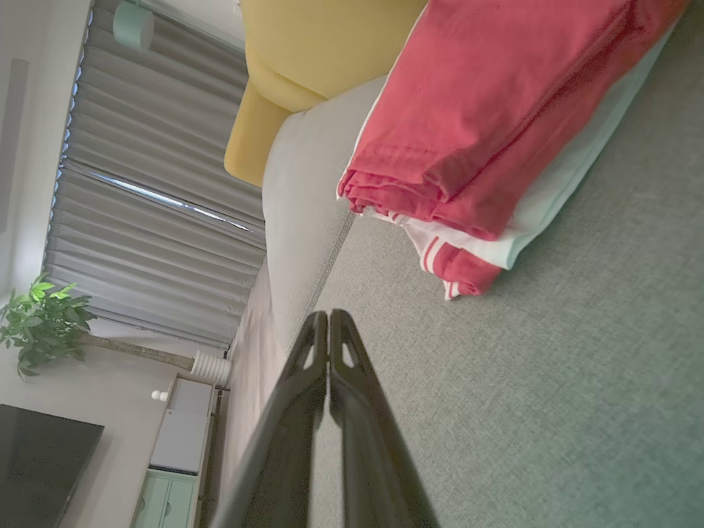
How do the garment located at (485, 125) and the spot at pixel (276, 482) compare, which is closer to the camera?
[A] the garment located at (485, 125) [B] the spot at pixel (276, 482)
[B] the spot at pixel (276, 482)
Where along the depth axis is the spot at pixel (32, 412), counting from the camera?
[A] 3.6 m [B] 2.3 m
[B] 2.3 m
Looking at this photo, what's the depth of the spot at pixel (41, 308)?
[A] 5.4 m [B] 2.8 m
[B] 2.8 m
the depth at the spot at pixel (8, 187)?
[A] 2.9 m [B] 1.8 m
[A] 2.9 m
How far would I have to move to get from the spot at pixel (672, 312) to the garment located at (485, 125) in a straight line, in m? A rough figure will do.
0.1 m
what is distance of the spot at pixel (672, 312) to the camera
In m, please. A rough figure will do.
0.1 m
